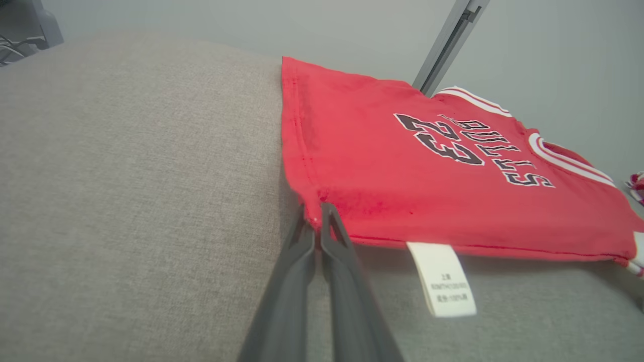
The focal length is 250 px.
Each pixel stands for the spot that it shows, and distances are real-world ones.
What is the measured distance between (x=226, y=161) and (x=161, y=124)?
0.208 feet

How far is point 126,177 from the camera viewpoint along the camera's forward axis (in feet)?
0.495

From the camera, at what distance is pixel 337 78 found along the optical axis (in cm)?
30.6

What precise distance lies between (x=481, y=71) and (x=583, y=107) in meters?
0.345

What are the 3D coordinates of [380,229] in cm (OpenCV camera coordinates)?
(3.0, 2.7, 12.6)

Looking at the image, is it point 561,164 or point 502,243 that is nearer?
point 502,243

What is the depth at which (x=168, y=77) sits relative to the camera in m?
0.245

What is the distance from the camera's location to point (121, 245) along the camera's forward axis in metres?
0.125

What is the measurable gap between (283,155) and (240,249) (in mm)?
70

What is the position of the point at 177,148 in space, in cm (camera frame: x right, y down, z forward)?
(-10.3, -2.0, 17.7)

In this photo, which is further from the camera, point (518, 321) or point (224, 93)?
point (224, 93)

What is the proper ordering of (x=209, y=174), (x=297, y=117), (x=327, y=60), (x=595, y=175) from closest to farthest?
1. (x=209, y=174)
2. (x=297, y=117)
3. (x=595, y=175)
4. (x=327, y=60)

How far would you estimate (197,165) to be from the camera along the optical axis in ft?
0.559

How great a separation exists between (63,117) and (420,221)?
0.258 meters

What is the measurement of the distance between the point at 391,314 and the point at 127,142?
0.205 meters

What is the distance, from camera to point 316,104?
0.239m

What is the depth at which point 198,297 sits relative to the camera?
120 millimetres

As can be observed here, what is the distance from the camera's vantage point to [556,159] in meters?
0.280

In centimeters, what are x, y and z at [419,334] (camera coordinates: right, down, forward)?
(5.5, 8.8, 13.5)

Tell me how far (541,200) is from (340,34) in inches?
20.96

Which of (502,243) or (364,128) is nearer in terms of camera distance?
(502,243)

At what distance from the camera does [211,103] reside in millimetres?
225

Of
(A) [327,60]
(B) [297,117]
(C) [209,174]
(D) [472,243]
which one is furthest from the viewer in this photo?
(A) [327,60]
